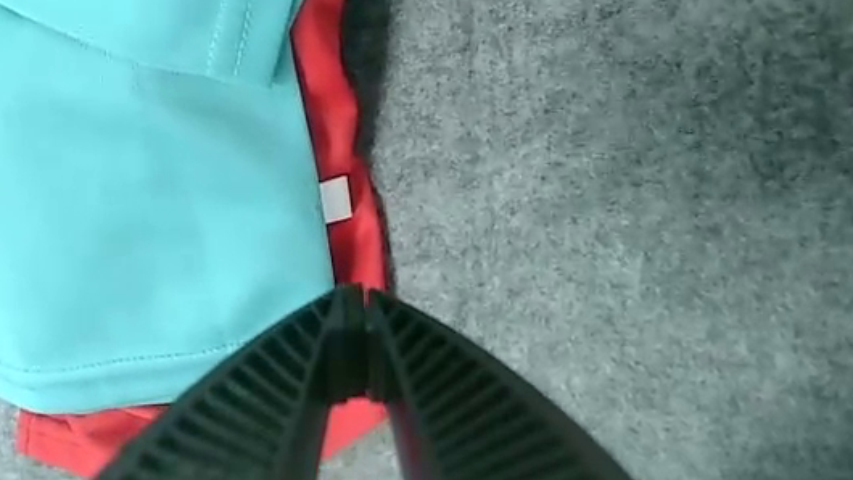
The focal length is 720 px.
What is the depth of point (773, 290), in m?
0.206
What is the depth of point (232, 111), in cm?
19.9
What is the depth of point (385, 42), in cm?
23.7
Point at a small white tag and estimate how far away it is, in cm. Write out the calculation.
Position in the image: (335, 190)
Endpoints: (333, 178), (339, 221)
Size in pixels = sqrt((339 - 333)**2 + (221 - 178)**2) = 43 px
Real size ~ 1.4 cm
Depth = focal length * real size / size in pixels = 720 * 1.4 / 43 = 23.4 cm
